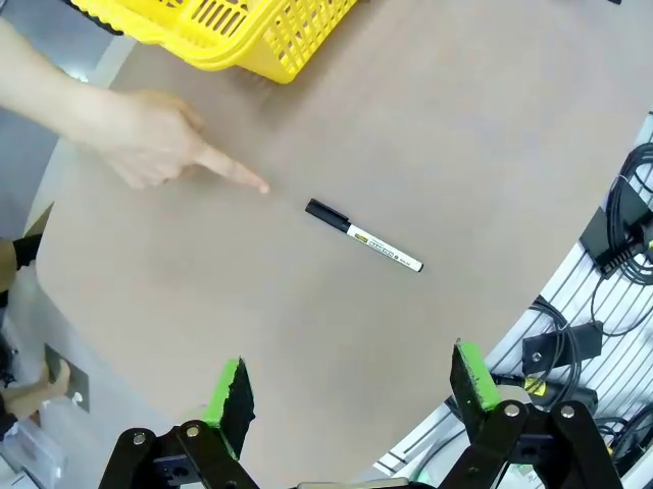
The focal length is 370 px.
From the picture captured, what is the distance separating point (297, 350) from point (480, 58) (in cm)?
39.8

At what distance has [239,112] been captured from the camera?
391mm

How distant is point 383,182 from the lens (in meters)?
0.382

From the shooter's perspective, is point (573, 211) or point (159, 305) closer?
point (573, 211)

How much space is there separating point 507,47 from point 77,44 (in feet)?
6.487

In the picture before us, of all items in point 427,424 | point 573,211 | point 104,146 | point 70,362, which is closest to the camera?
point 104,146

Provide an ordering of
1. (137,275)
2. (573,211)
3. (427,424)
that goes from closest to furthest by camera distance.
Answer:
1. (573,211)
2. (137,275)
3. (427,424)

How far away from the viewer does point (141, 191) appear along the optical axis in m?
0.424

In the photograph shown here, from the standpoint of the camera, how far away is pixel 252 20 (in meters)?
0.191

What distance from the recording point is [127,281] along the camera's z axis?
44.9 centimetres

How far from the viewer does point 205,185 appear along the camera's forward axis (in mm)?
410

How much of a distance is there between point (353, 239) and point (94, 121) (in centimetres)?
28.3

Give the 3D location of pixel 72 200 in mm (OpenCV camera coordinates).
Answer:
(-379, -88, 445)

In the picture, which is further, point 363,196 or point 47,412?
point 47,412

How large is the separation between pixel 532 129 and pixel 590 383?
476 mm

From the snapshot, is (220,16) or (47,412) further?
(47,412)

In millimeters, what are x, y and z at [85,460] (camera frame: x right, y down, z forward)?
(-1633, 1335, 1799)

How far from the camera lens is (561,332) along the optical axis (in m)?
0.502

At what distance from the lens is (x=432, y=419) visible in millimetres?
568

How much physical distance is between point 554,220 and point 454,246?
0.403ft

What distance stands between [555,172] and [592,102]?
0.108 meters

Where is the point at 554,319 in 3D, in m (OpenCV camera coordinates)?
(0.348, 0.092, 0.497)

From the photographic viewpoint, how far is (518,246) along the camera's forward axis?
0.370 m
